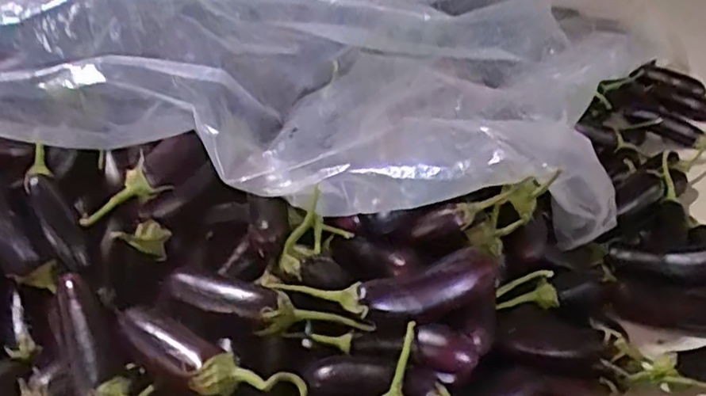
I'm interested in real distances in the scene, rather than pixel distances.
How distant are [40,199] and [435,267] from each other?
520 mm

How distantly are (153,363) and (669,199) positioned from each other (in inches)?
35.56

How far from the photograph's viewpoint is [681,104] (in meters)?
1.557

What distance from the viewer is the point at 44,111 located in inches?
32.85

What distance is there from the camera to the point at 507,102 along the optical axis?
1039 mm

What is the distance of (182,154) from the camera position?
0.925 meters

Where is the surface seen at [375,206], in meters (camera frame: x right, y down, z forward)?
(0.032, 0.012, 0.895)

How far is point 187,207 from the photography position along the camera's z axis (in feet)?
3.082

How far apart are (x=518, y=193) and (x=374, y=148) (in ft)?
0.691

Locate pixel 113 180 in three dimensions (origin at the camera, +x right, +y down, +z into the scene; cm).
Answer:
(-36.2, -2.7, 95.6)

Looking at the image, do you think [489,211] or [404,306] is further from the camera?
[489,211]

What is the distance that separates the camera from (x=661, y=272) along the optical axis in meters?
0.979

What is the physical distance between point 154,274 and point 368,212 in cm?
30.3

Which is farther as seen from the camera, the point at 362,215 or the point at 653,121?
the point at 653,121

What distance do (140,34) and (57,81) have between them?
0.160 m

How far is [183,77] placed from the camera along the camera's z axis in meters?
0.864

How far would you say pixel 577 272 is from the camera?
1022mm

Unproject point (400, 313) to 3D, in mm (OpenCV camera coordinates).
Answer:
(57, 140, 766)

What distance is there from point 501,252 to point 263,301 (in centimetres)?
35.4

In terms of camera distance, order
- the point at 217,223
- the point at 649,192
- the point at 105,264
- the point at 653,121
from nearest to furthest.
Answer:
the point at 105,264, the point at 217,223, the point at 649,192, the point at 653,121

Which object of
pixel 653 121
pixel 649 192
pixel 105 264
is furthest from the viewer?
pixel 653 121

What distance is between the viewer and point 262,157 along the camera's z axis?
2.952 ft

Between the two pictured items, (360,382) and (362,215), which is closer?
(360,382)
